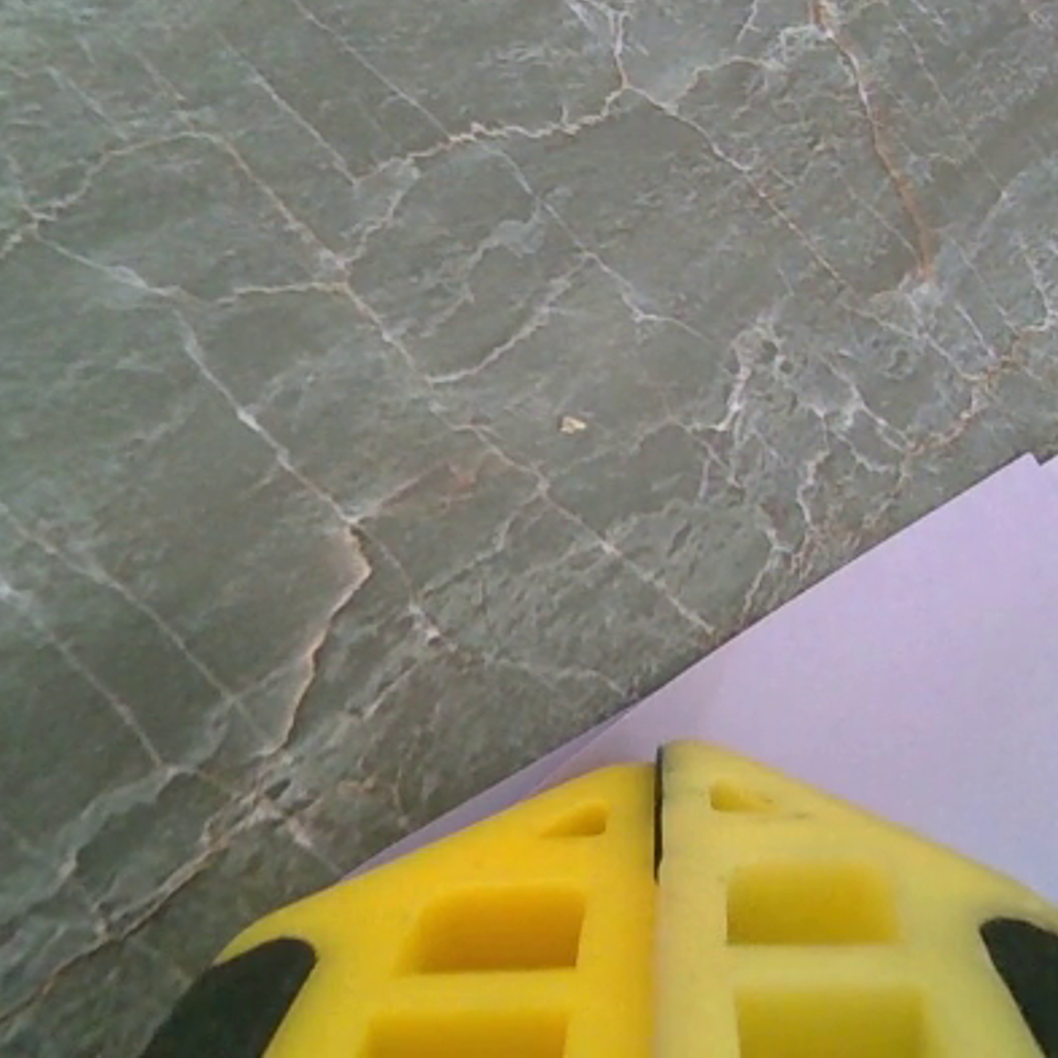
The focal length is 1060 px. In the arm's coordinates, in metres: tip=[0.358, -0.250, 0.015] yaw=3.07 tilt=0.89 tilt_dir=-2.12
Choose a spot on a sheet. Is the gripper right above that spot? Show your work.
Sheet: pixel (1000, 682)
Going straight down, the gripper lands at: (653, 804)
Gap right in the picture ≈ 0.043 m
Gap up in the picture ≈ 0.012 m
Picture right, in the arm's axes = (cos(yaw), sin(yaw)) = (cos(3.07), sin(3.07)) = (-0.997, 0.072)
Picture up, in the arm's axes = (-sin(yaw), cos(yaw)) = (-0.072, -0.997)
Move = gap right × picture right + gap up × picture up = 0.043 × (-0.997, 0.072) + 0.012 × (-0.072, -0.997) = (-0.044, -0.009) m
New position = tip + move = (0.358, -0.250) + (-0.044, -0.009) = (0.314, -0.259) m
Length of the move = √((-0.044)² + (-0.009)²) = 0.045 m
Lined up (within 0.02 m)? 0.045 ≥ 0.02, so no
